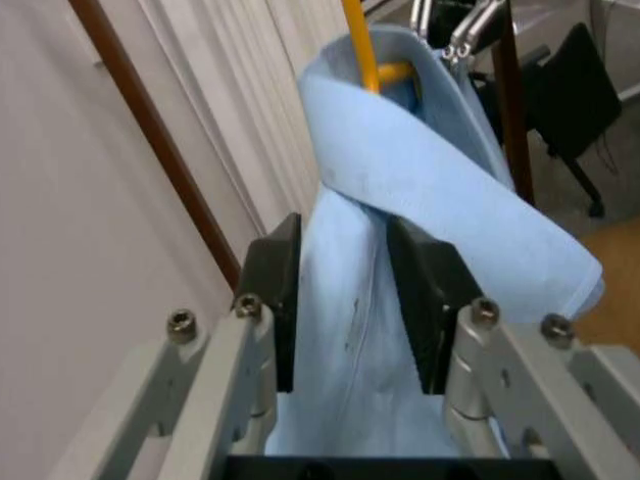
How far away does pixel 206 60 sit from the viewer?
39.95 inches

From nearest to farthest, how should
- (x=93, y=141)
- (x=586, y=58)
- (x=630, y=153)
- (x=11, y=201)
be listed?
(x=11, y=201)
(x=93, y=141)
(x=586, y=58)
(x=630, y=153)

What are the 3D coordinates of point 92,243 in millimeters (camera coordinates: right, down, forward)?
(-443, 5, 633)

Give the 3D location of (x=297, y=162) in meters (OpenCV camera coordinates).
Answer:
(-0.077, -0.198, 1.134)

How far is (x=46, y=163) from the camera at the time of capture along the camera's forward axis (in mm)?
590

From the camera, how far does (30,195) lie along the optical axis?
0.549 m

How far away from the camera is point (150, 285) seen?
29.20 inches

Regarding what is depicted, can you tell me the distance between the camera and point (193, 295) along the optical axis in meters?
0.867

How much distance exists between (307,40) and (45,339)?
0.854 metres

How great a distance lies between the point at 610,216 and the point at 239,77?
5.031ft

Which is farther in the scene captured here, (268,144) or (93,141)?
(268,144)

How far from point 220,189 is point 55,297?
0.620 metres

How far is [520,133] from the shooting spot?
0.782m

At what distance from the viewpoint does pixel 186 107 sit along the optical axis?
1.060 metres

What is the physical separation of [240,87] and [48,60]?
0.494 meters

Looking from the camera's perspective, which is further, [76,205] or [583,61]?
[583,61]

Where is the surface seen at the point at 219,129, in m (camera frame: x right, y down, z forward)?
(-0.325, -0.270, 1.070)

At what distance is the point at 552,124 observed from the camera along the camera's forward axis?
1.199 metres

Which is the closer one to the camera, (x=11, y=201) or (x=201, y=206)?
(x=11, y=201)

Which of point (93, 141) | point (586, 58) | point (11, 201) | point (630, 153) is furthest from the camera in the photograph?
point (630, 153)

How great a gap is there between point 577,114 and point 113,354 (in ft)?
4.954

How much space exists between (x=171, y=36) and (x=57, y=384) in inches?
31.86

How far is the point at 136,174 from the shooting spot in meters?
0.786
